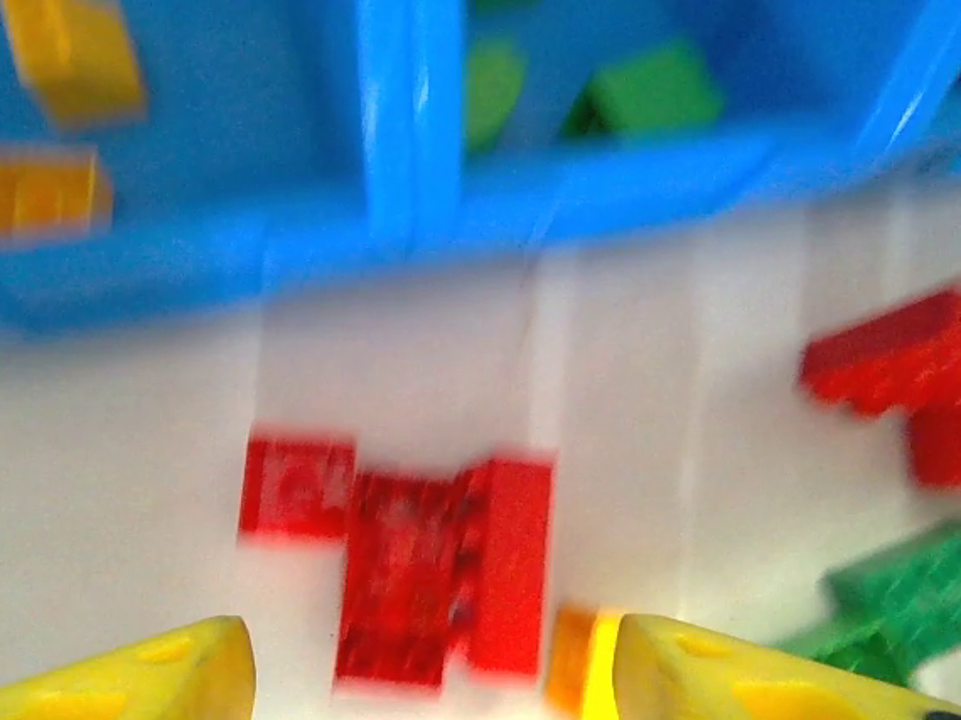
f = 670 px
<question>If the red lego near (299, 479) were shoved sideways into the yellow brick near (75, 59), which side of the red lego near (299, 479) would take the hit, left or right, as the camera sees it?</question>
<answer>left</answer>
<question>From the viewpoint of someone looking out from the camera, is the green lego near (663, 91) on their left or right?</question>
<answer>right</answer>
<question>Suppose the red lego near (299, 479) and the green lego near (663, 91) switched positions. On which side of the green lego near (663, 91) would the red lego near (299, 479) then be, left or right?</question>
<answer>right</answer>
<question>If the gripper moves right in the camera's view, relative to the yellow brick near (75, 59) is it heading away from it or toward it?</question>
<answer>away from it</answer>
